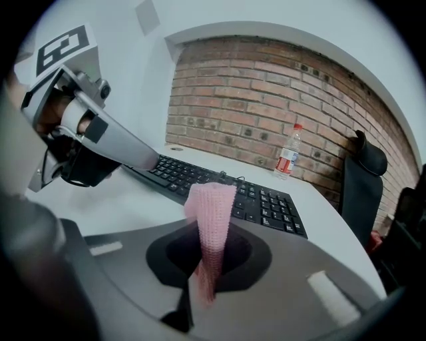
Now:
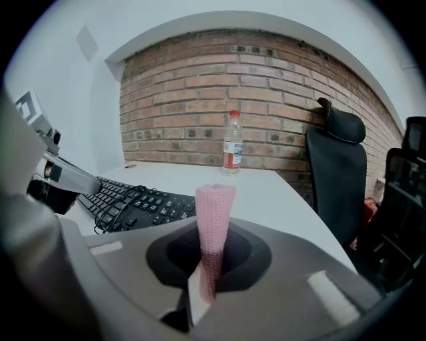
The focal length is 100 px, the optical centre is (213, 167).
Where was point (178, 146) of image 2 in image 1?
[230, 140]
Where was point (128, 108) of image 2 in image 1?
[183, 91]
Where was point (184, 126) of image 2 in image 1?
[242, 124]
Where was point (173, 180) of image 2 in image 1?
[234, 172]
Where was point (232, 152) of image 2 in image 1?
[290, 159]
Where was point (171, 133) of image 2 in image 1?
[227, 127]
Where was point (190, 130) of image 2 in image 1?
[247, 129]
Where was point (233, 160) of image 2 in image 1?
[289, 166]
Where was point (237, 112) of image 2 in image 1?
[300, 126]
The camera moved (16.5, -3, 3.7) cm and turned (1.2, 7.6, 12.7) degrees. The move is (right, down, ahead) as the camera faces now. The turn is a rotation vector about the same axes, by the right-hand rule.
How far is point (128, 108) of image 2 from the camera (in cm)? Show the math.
In image 1: (183, 91)
Lens distortion: too large to triangulate
Depth ≈ 43.8 cm
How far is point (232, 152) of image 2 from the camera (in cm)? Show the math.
In image 1: (290, 159)
Lens distortion: too large to triangulate
Depth ≈ 31.8 cm
